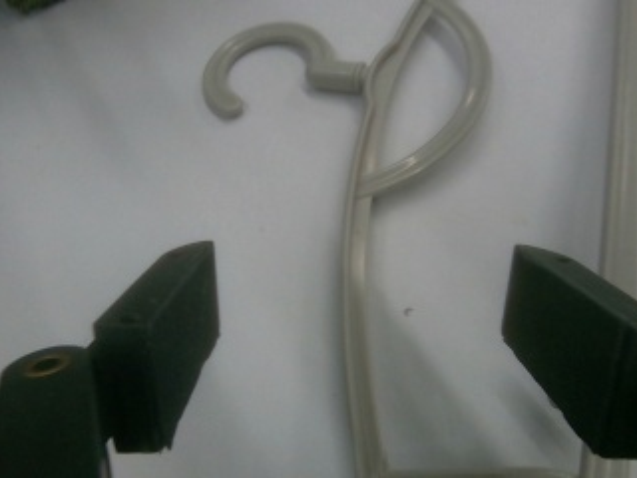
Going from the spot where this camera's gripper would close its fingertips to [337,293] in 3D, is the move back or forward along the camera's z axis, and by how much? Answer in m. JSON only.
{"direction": "forward", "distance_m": 0.043}

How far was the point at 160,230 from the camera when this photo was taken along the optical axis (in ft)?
0.580

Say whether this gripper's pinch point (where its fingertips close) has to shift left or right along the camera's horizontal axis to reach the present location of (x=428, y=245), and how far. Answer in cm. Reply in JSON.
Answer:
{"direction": "right", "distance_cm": 3.1}

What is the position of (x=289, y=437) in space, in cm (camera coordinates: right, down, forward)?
(-0.9, 6.3, 13.6)

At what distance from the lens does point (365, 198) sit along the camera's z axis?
164 millimetres

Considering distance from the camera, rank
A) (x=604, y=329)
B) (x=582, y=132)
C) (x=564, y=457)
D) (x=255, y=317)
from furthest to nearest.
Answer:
(x=582, y=132) → (x=255, y=317) → (x=564, y=457) → (x=604, y=329)

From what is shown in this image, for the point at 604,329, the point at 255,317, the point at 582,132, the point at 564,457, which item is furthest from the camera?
the point at 582,132

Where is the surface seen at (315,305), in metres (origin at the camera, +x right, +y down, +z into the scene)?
(-0.001, 0.024, 0.154)

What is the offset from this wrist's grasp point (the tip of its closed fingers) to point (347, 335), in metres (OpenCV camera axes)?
(0.000, 0.024, 0.032)

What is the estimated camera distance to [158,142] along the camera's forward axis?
19.9 cm

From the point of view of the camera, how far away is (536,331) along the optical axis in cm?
8.8

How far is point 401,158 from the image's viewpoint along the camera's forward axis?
0.179 m

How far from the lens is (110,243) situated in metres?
0.176

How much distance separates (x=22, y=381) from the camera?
61 mm

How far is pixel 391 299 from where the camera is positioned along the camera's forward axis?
0.153 metres

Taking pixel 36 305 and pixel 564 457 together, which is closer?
pixel 564 457

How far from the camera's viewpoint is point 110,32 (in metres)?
0.240

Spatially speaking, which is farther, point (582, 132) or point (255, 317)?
point (582, 132)

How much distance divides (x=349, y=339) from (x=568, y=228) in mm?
90

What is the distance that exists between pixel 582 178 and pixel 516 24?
0.297ft

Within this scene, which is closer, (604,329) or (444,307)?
(604,329)

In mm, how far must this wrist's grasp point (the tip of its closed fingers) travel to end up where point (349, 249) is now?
47

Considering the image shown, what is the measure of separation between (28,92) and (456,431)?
25.5 centimetres

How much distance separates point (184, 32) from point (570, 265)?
0.224 meters

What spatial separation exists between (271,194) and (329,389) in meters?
0.080

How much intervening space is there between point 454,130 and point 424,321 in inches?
3.04

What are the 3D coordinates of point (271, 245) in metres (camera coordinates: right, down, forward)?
(-0.018, 0.003, 0.167)
